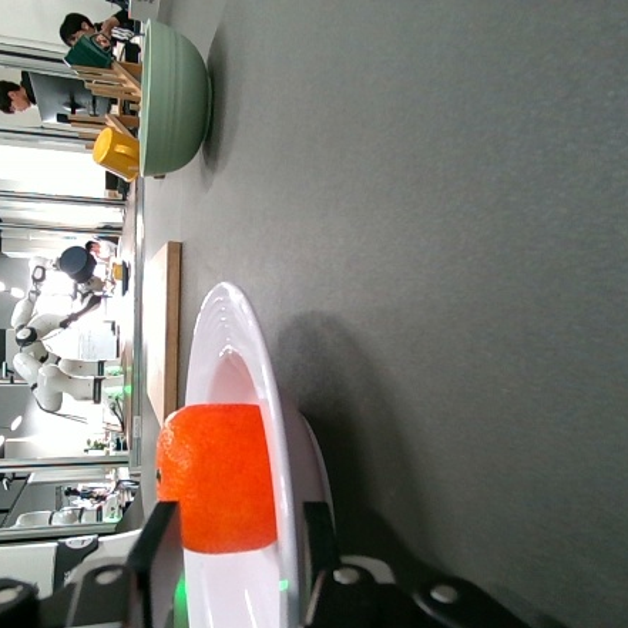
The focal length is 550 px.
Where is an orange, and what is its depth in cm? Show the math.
Location: (217, 476)
Edge pixels: (209, 405), (220, 552)
Size in the image = sqrt((220 - 209)**2 + (552 - 405)**2) = 147 px
Physical size ~ 5.4 cm
Distance = focal length * physical size / size in the image = 550 * 5.4 / 147 = 20.2 cm
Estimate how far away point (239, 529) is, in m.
0.194
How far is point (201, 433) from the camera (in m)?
0.202
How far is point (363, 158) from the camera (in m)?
0.194
